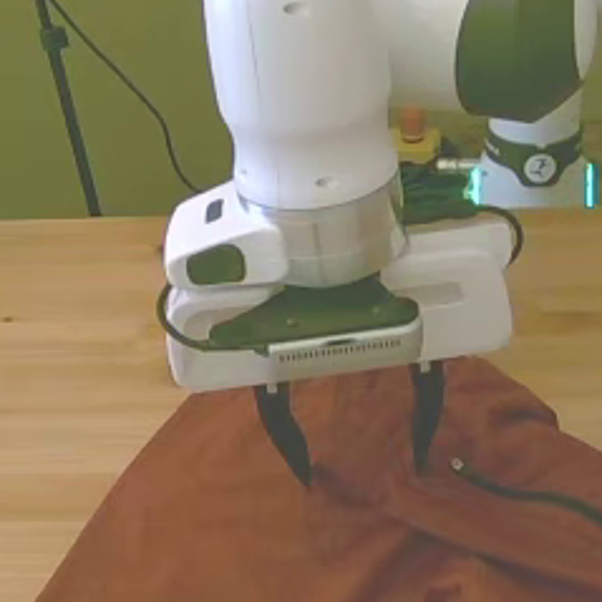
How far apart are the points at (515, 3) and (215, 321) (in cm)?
23.7
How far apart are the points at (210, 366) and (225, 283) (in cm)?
6.9
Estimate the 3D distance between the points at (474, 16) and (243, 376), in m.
0.247
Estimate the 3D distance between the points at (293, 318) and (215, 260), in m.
0.064
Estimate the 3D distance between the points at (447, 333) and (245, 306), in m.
0.117
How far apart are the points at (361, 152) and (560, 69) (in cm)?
11.1
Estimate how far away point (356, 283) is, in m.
0.533
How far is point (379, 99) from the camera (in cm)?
48.0
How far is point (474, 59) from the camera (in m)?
0.498
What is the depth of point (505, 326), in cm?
57.1
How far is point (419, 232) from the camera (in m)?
0.548
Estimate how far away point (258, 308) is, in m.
0.553
